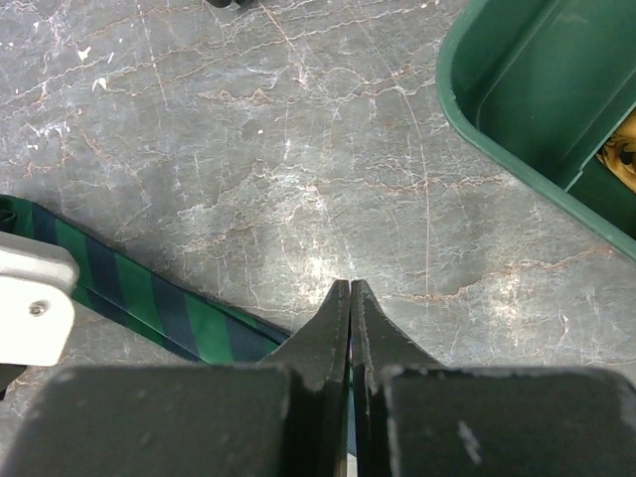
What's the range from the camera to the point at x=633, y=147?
15.2 cm, roughly.
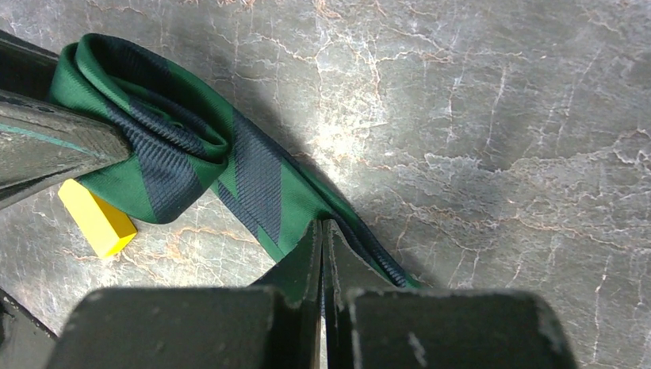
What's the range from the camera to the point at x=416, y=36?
12.7 cm, roughly.
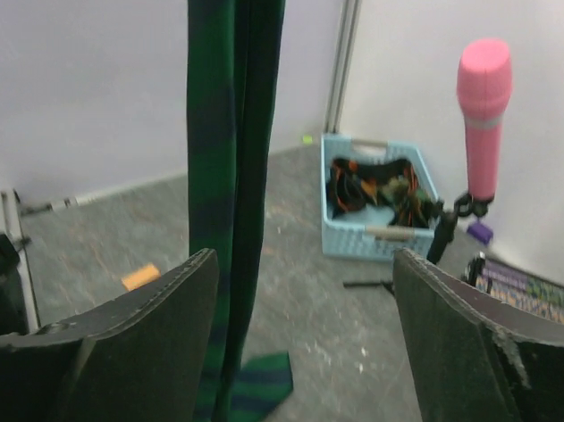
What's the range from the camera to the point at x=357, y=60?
90.3 cm, roughly.
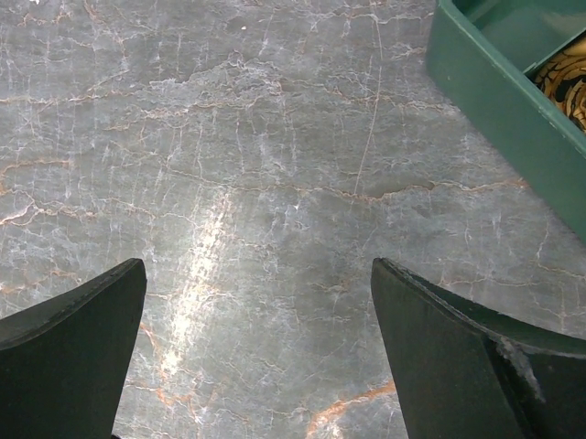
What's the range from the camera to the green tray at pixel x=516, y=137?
20.0 cm, roughly.
